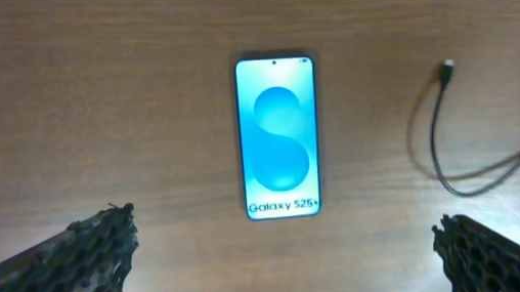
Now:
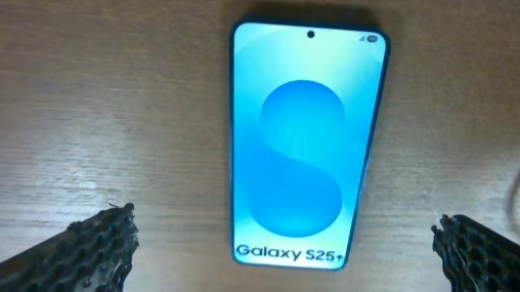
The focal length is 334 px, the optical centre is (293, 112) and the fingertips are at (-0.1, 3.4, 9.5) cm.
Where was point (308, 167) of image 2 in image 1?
[285, 139]
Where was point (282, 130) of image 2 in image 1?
[267, 117]
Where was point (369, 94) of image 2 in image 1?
[309, 90]
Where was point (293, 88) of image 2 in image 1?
[270, 92]
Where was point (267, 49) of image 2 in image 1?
[253, 73]
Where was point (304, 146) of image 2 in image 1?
[281, 126]
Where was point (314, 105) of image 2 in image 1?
[282, 100]
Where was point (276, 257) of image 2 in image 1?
[275, 210]
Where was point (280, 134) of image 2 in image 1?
[267, 120]
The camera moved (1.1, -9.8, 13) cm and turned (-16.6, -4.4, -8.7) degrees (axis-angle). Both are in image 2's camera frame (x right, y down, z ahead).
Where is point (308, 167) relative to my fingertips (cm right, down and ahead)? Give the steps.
Same point in image 1: (285, 139)
Lens distortion: small
Without the rotation = (285, 139) rotated by (16.6, 4.4, 8.7) degrees = (314, 42)
Shift in y = 42 − 167 = -125 px
Pixels from centre = 42 − 112 = -70 px
Depth = (focal length × move down − pixels from centre × move ahead) ÷ shift = (334 × (-9.8) − (-70) × 13) ÷ (-125) = (-3273.2 − (-910)) ÷ (-125) = -2363.2 ÷ (-125) = 18.9 cm
Right of the camera = (x − centre x) × depth ÷ focal length = (308 − 293) × 18.9 ÷ 334 = 0.8 cm
Down from the camera = (y − centre y) × depth ÷ focal length = (167 − 112) × 18.9 ÷ 334 = 3.1 cm
Offset = (right, down, depth) − fingertips = (0.8, 3.1, 18.9) − (-0.1, 3.4, 9.5) = (0.9, -0.3, 9.4) cm
Is that point where the fingertips would close? no
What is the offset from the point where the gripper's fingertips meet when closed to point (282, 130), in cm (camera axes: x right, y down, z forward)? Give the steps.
Same point in image 1: (267, 117)
Lens distortion: small
Without the rotation = (267, 117) rotated by (16.6, 4.4, 8.7) degrees = (299, 16)
Shift in y = 16 − 130 = -114 px
Pixels from centre = 16 − 112 = -96 px
Depth = (focal length × move down − pixels from centre × move ahead) ÷ shift = (334 × (-9.8) − (-96) × 13) ÷ (-114) = (-3273.2 − (-1248)) ÷ (-114) = -2025.2 ÷ (-114) = 17.8 cm
Right of the camera = (x − centre x) × depth ÷ focal length = (282 − 293) × 17.8 ÷ 334 = -0.6 cm
Down from the camera = (y − centre y) × depth ÷ focal length = (130 − 112) × 17.8 ÷ 334 = 1.0 cm
Offset = (right, down, depth) − fingertips = (-0.6, 1.0, 17.8) − (-0.1, 3.4, 9.5) = (-0.5, -2.4, 8.3) cm
Is that point where the fingertips would close? no
